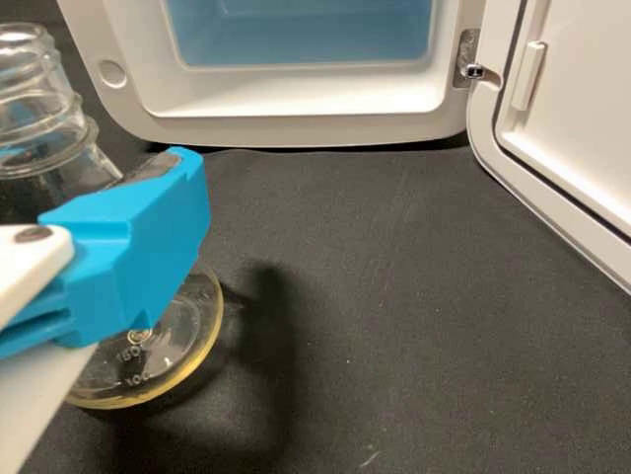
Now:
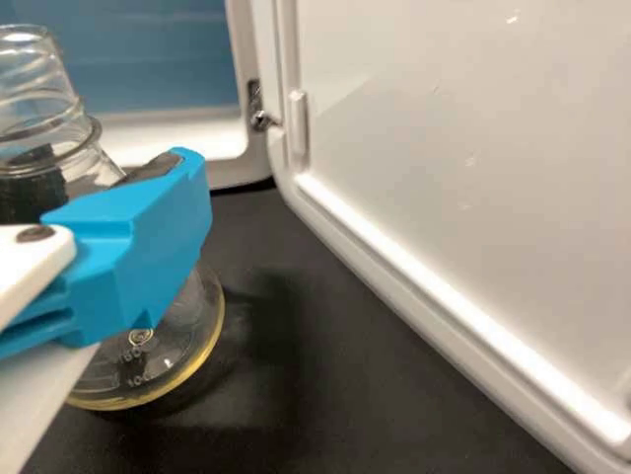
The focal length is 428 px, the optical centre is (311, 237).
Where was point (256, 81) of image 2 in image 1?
[472, 31]
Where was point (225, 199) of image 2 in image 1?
[410, 154]
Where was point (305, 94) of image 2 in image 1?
[545, 46]
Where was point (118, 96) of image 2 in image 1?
[302, 47]
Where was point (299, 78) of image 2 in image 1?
[542, 28]
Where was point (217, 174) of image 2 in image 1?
[406, 128]
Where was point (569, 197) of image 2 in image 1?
out of view
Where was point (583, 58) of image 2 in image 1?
out of view
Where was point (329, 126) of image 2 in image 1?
[573, 81]
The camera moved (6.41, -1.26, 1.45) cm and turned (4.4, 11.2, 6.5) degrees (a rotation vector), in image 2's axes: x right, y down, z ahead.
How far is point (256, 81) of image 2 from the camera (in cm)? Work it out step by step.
Match in image 1: (472, 31)
Lens distortion: small
With the camera's turn undone = (472, 31) rotated by (-4.4, -11.2, -6.5) degrees = (358, 68)
Shift in x = 358 - 256 = 102 px
Pixels from centre = 358 - 311 = 47 px
Depth = (focal length · move right - pixels from centre · move ahead) / shift = (428 · 6.41 - 47 · 1.45) / 102 = (2743.48 - 68.15) / 102 = 2675.33 / 102 = 26.2 cm
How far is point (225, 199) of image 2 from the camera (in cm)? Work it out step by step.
Match in image 1: (410, 154)
Lens distortion: small
With the camera's turn undone = (410, 154) rotated by (-4.4, -11.2, -6.5) degrees = (316, 184)
Shift in x = 316 - 225 = 91 px
Pixels from centre = 316 - 311 = 5 px
Depth = (focal length · move right - pixels from centre · move ahead) / shift = (428 · 6.41 - 5 · 1.45) / 91 = (2743.48 - 7.25) / 91 = 2736.23 / 91 = 30.1 cm
